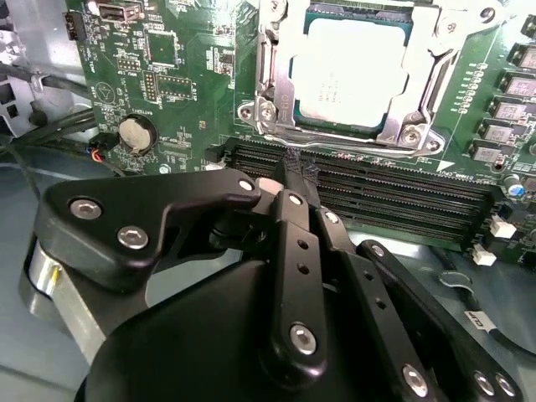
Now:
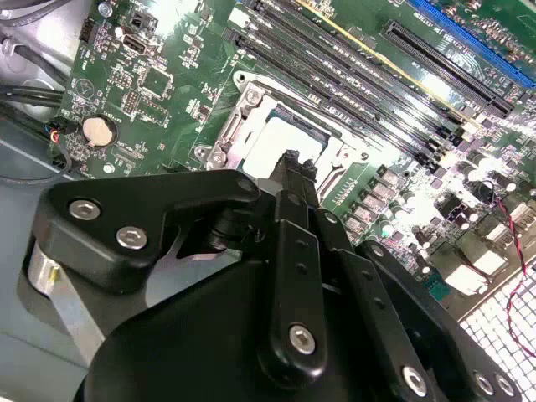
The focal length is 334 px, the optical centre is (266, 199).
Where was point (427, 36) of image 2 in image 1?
out of view
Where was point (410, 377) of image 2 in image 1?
on the gripper
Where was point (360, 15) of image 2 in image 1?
out of view
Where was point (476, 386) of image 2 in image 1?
on the gripper
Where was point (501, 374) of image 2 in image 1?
on the gripper
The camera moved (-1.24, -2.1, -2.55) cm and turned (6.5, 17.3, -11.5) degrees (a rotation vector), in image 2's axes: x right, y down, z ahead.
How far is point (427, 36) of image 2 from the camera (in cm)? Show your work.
Same point in image 1: out of view, so can't triangulate
Estimated depth ≈ 14.9 cm
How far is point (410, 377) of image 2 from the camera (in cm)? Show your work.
Same point in image 1: it moves with the camera, so can't triangulate
Estimated depth ≈ 6.4 cm
